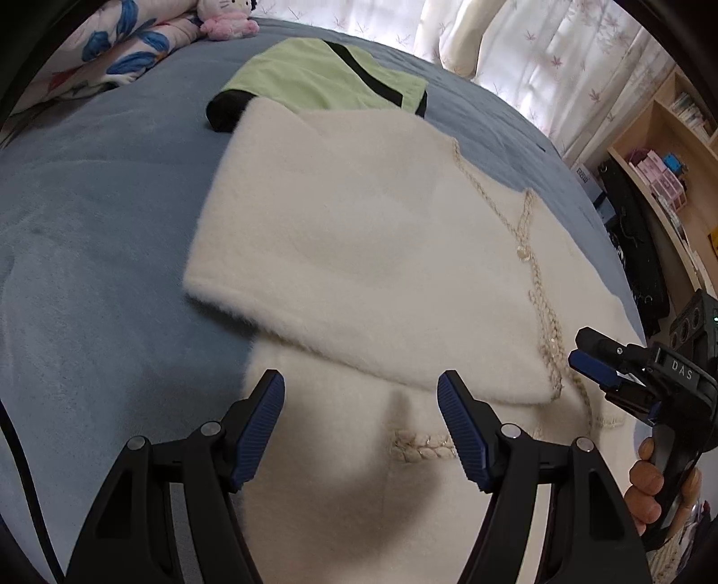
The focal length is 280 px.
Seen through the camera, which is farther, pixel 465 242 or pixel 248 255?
pixel 465 242

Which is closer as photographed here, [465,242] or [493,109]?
[465,242]

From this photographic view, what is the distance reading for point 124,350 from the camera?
0.399 ft

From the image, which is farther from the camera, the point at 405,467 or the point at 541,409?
the point at 541,409

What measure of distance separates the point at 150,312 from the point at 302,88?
0.302 m

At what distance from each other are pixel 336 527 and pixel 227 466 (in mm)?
77

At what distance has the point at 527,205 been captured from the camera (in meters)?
0.383

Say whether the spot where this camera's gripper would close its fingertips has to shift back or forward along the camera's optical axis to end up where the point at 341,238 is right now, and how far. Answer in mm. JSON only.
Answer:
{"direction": "forward", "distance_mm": 54}

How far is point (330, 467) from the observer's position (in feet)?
0.380

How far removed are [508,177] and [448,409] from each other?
19.25 inches

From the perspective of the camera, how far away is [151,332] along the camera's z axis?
0.441 ft

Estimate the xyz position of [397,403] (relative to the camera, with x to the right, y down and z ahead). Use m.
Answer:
(0.021, 0.052, 0.141)

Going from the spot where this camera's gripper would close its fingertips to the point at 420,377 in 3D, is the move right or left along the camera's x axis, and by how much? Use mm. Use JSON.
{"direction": "right", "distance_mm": 37}

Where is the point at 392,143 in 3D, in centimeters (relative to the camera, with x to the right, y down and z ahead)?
(3.7, -17.4, 26.2)

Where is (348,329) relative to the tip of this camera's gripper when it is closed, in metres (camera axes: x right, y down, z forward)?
(-0.005, -0.021, 0.021)

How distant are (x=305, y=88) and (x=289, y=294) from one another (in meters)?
0.285

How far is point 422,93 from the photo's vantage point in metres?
0.337

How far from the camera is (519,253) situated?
29.7cm

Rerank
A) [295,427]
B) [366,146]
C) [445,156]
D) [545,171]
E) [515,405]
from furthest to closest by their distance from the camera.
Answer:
[545,171] > [445,156] > [366,146] > [515,405] > [295,427]

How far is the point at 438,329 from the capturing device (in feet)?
0.609

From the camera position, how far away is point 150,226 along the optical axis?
16.3 centimetres

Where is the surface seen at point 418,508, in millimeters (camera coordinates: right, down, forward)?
(32, 107, 115)

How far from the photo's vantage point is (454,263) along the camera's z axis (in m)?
0.233

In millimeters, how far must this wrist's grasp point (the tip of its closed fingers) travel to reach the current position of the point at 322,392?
19

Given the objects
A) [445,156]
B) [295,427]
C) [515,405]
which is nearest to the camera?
[295,427]

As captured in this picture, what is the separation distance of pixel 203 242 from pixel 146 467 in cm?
12.3

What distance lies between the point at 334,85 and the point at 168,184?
0.255 m
